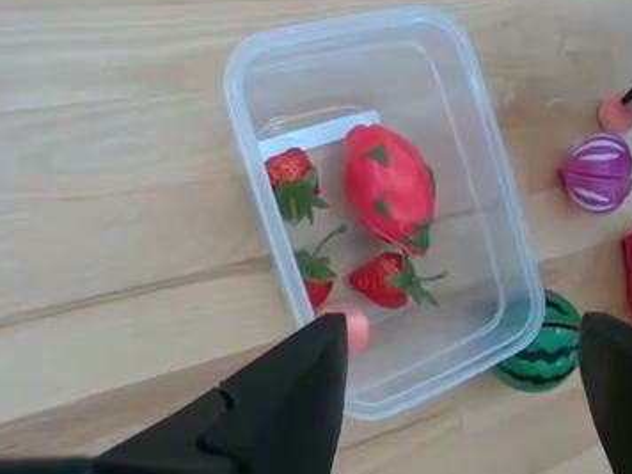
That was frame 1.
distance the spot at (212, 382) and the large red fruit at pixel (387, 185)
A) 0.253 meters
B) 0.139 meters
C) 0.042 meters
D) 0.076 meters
B)
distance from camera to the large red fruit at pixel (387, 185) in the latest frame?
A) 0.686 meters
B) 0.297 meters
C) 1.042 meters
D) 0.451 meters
B)
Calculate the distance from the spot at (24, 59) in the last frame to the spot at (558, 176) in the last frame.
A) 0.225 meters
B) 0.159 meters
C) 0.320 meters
C)
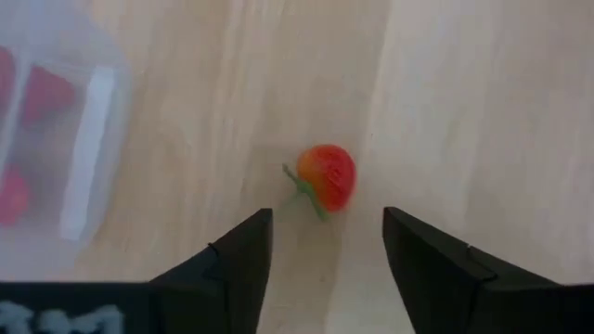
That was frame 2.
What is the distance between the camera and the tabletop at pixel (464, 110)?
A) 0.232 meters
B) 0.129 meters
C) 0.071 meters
B)
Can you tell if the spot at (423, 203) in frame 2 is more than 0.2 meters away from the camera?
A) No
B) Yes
A)
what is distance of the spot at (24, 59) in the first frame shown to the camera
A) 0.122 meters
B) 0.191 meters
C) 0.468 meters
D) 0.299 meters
D)
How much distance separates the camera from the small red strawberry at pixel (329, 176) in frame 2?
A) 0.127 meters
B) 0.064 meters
A)
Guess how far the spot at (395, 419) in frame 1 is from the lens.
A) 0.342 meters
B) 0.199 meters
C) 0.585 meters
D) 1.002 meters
A)
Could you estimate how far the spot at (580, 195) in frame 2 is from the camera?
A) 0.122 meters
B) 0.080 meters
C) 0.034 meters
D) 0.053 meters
A)
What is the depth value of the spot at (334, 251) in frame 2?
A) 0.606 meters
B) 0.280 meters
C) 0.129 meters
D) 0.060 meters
C)
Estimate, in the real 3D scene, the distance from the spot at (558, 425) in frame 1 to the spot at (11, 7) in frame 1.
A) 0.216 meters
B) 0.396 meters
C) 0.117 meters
B)
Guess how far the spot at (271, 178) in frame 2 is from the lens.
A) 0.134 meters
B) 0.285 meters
A)
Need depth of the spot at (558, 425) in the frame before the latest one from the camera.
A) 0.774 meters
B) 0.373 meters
B)
